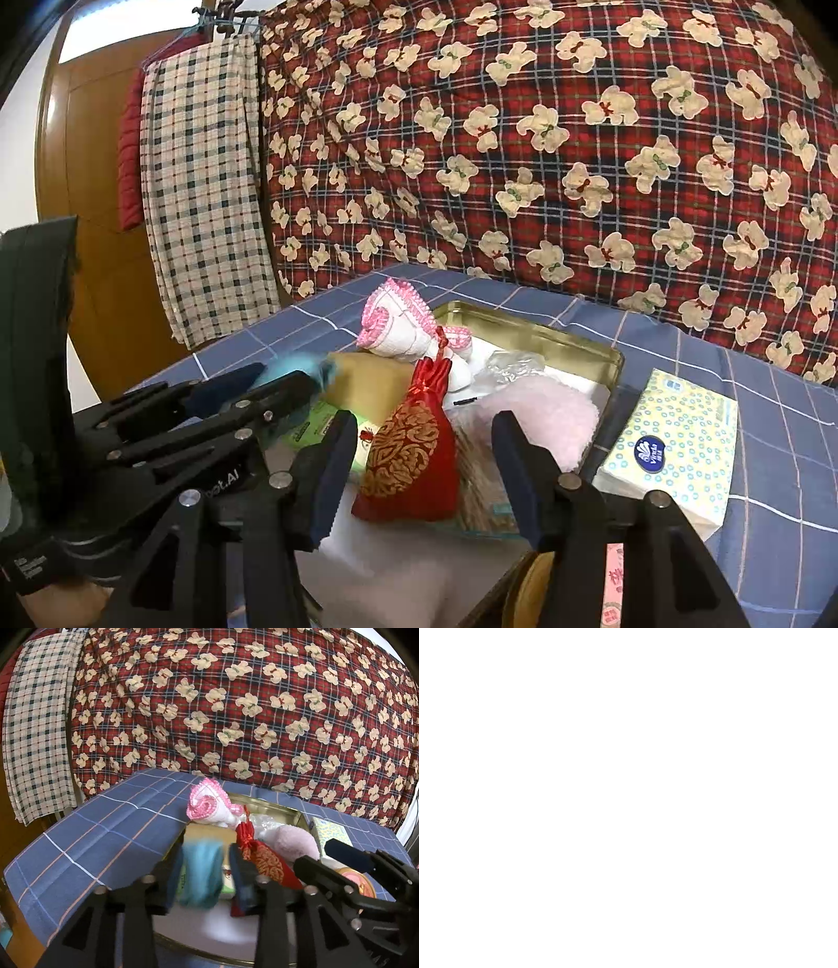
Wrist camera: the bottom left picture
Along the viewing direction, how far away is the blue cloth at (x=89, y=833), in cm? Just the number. 22.6
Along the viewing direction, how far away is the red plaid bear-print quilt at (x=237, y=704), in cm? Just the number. 40.3
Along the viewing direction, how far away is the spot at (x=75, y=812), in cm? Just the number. 26.8
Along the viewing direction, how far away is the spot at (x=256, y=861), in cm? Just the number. 15.9
